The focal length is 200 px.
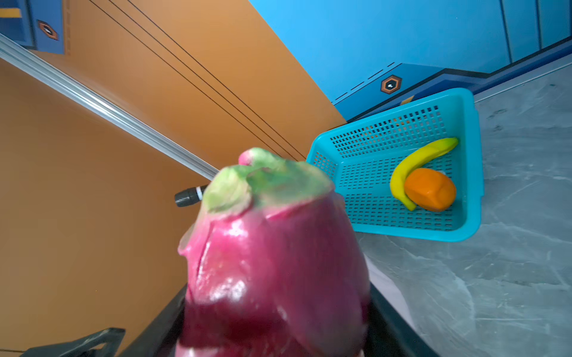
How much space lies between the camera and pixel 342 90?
51.0 cm

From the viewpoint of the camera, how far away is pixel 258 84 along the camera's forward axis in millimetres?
546

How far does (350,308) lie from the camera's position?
6.1 cm

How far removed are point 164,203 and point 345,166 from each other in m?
0.672

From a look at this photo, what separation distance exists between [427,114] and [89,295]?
96.8 cm

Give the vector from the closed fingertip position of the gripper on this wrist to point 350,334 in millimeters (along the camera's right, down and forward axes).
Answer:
(23, -4, -33)

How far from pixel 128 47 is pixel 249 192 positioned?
2.264ft

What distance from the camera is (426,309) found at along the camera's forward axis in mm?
324

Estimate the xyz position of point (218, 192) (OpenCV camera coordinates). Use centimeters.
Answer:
(-2.0, 0.6, 6.7)

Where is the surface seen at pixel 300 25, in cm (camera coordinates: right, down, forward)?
(4.4, -28.7, 41.7)

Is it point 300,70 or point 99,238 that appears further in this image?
point 99,238

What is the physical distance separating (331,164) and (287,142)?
0.176m

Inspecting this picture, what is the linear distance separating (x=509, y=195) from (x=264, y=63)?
524 mm

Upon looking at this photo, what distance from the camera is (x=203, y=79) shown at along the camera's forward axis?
56.6cm

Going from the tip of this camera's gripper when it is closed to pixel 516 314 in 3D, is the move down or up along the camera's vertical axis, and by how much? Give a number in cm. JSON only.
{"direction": "down", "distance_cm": 12.2}

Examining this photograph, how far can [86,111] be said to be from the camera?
0.686m

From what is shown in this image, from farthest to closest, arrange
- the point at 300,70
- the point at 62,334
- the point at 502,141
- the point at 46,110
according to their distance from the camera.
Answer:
the point at 46,110
the point at 62,334
the point at 300,70
the point at 502,141

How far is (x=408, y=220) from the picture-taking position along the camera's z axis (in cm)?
40.2

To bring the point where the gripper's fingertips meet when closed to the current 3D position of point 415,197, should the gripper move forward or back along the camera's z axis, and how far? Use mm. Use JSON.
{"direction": "forward", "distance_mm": 276}

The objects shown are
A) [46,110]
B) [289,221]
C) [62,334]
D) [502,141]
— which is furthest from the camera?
[46,110]

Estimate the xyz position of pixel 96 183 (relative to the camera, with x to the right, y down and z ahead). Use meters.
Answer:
(-0.596, 0.034, 0.655)

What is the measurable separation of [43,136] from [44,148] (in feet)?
0.125

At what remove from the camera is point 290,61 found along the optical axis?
479 mm

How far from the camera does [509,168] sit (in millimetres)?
332

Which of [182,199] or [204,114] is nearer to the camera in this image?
[182,199]

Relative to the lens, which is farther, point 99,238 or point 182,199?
point 99,238

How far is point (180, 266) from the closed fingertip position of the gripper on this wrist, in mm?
797
